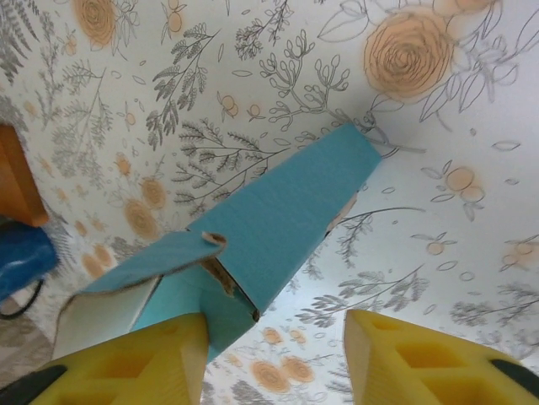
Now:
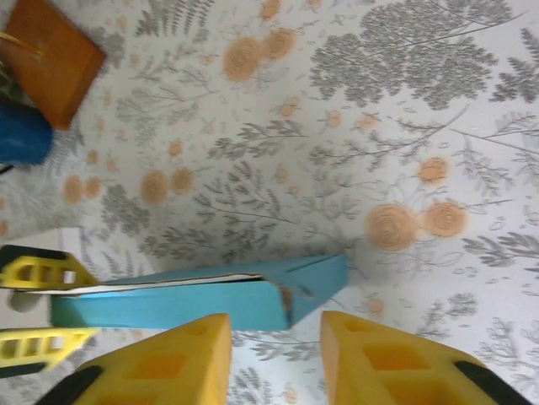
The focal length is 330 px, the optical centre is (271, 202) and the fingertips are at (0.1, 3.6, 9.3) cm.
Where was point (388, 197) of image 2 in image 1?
[372, 13]
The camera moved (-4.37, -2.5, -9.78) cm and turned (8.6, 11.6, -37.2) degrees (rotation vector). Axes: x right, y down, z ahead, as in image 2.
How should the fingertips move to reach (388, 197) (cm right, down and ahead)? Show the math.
In image 1: (372, 13)
Lens distortion: small
Without the rotation = (372, 13) rotated by (-8.6, -11.6, 37.2) degrees = (370, 147)
Disparity in y = 147 - 197 = -50 px
Pixels from centre = 147 - 202 = -55 px
Depth = (focal length * move down - pixels from centre * move ahead) / disparity = (330 * (-2.5) - (-55) * (-9.78)) / (-50) = (-825 - 537.9) / (-50) = -1362.9 / (-50) = 27.3 cm
Right of the camera = (x - centre x) * depth / focal length = (388 - 271) * 27.3 / 330 = 9.7 cm
Down from the camera = (y - centre y) * depth / focal length = (197 - 202) * 27.3 / 330 = -0.4 cm
Offset = (right, down, depth) - fingertips = (9.7, -0.4, 27.3) - (0.1, 3.6, 9.3) = (9.6, -4.0, 18.0) cm
Between the fingers? no
